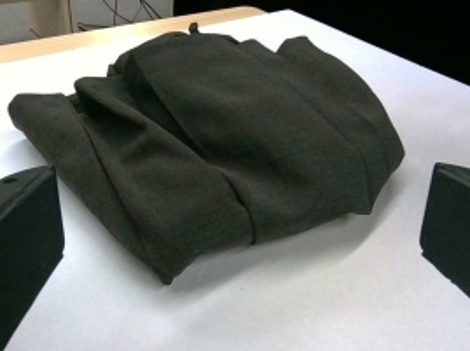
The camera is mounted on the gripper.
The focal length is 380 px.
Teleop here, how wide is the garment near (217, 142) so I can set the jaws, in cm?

24.2 cm or so.

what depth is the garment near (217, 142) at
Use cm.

Somewhere near 26.1 cm.

